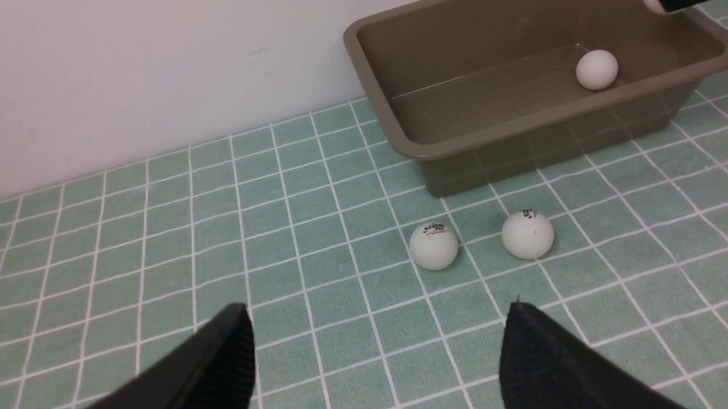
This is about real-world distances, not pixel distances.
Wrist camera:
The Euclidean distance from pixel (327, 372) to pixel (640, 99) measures 34.0 centimeters.
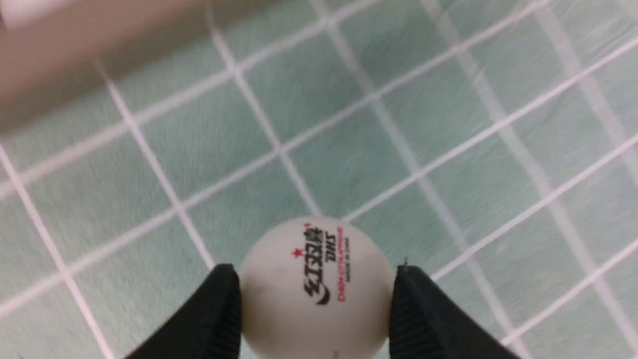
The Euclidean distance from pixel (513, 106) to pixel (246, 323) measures 15.8 centimeters.
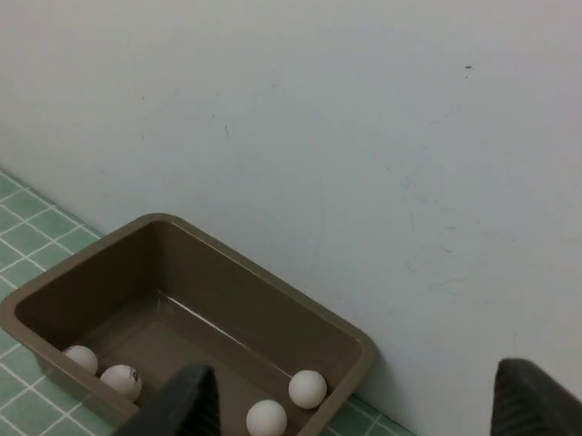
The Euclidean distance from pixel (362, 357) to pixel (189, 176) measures 26.5 centimeters.
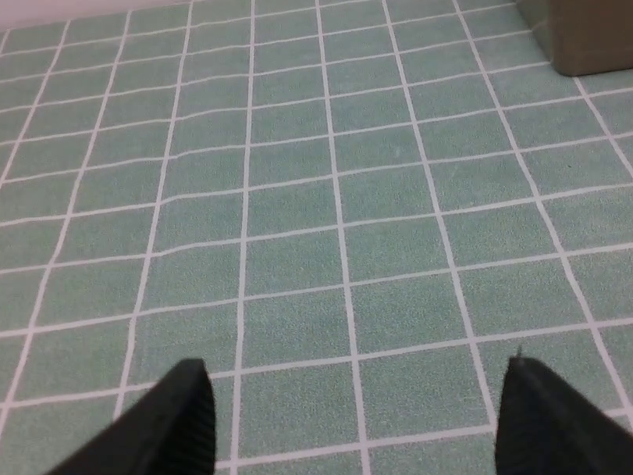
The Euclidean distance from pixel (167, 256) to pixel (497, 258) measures 15.8 centimeters.
